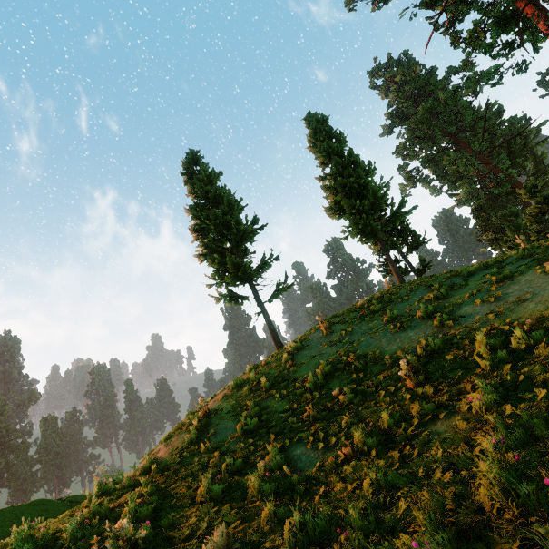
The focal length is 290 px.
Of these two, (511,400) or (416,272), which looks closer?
(511,400)

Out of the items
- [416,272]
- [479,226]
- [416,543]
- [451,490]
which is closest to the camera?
[416,543]

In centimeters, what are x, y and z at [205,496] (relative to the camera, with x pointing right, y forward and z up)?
(-138, 576, -443)

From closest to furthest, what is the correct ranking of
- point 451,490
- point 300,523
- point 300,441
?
1. point 451,490
2. point 300,523
3. point 300,441

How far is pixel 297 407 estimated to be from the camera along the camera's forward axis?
29.5 ft

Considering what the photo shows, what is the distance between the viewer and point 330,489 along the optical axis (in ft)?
14.6

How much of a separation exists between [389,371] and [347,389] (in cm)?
134

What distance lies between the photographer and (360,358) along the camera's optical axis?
9.82 metres

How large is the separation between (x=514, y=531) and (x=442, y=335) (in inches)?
278

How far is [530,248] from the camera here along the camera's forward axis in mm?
11674

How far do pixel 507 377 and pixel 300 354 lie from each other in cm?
804

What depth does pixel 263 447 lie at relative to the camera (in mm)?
7831

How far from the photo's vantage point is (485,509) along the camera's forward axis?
2584 mm

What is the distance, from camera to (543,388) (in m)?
4.46

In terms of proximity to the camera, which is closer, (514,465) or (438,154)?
(514,465)

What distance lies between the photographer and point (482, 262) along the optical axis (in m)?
13.4

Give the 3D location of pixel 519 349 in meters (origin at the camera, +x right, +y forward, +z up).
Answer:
(4.82, 5.83, -1.48)

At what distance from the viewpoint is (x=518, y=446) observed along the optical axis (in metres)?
3.31

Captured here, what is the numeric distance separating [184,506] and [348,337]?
7871 millimetres

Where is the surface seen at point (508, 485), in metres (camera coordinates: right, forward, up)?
(2.03, 2.56, -1.83)

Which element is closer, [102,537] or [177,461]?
[102,537]

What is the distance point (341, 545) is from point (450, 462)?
1.90m

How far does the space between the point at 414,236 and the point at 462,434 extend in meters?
23.8
